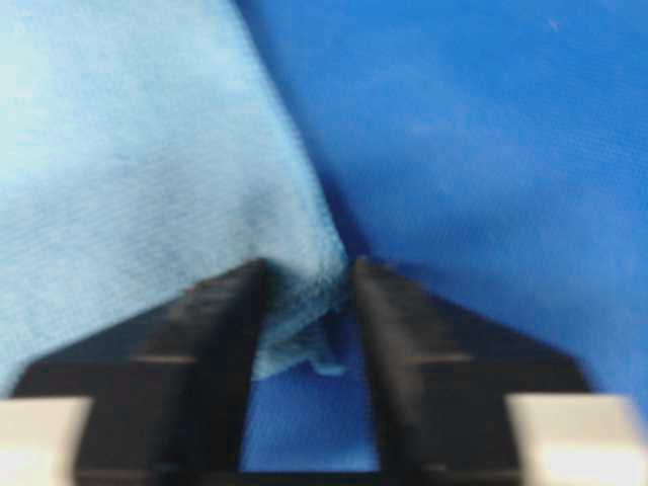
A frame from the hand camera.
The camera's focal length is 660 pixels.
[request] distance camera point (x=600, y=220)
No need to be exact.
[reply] Close to 16 cm.
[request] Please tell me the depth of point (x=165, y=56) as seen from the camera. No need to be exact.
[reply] Roughly 17 cm.
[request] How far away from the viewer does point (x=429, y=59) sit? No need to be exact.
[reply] It's 17 cm away.
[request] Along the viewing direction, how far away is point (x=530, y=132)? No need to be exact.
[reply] Looks like 16 cm.
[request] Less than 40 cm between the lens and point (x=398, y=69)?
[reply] yep
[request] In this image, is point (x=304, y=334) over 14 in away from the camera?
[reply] nope
